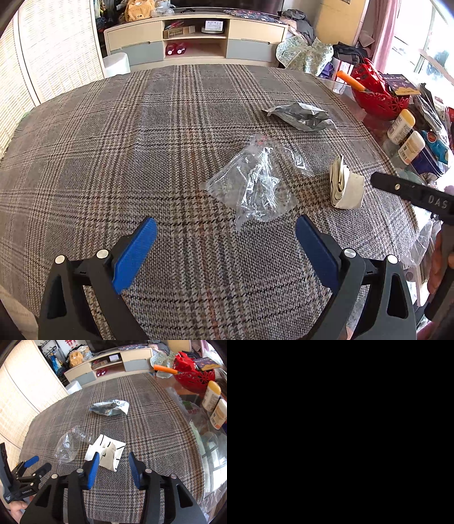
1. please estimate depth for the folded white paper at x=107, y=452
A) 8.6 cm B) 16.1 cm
B
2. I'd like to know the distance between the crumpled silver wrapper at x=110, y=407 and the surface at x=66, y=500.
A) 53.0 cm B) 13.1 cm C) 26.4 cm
C
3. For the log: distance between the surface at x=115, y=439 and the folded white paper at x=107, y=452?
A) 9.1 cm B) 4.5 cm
B
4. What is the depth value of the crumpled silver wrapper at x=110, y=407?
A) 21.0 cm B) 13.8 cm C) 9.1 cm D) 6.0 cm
A
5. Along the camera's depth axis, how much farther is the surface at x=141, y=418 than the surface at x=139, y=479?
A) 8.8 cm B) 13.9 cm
B
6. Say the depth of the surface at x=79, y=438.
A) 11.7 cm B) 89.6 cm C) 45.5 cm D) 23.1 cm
D
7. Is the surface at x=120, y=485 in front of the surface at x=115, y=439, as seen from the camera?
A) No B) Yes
B
